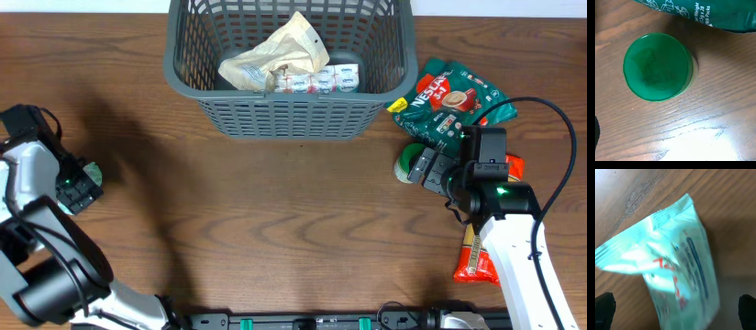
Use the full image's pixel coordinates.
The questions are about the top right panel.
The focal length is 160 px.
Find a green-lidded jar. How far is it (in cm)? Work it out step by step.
Pixel: (658, 67)
Edges: (632, 43), (681, 92)
Size in the image = sqrt((681 - 632)^2 + (92 - 43)^2) = 69 px
Physical size ≈ 6.7 cm
Depth = focal length * physical size / size in the image = 160 * 6.7 / 69 = 15.5 cm
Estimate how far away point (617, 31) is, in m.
0.247
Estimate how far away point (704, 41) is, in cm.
22.6
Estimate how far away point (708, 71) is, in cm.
22.4
